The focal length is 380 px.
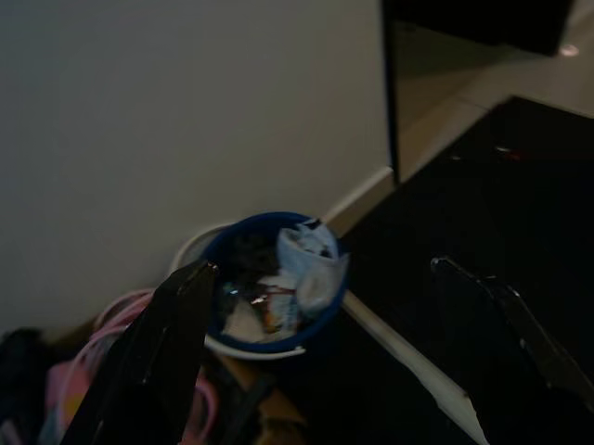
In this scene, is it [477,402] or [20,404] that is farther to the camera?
[20,404]

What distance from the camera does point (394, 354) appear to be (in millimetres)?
811

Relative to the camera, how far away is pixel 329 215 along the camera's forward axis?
0.96 meters

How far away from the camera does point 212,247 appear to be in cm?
69.8

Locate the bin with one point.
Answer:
(274, 288)

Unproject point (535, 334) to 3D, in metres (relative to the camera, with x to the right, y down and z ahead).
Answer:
(0.044, 0.022, 0.072)

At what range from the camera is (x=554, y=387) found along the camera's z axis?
6.4 cm

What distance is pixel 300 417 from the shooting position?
1.979 feet

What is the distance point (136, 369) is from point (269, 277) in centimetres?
65.7

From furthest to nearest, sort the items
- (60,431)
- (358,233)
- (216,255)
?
(358,233), (216,255), (60,431)

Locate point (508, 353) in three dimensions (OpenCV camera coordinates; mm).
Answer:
(41, 26, 75)

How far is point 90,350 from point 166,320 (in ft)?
1.83

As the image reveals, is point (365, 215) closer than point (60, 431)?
No

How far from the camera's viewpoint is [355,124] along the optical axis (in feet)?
2.83

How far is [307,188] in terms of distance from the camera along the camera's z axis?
2.852ft

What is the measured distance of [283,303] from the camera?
0.68 meters

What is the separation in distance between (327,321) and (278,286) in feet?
0.43

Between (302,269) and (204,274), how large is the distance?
1.965ft
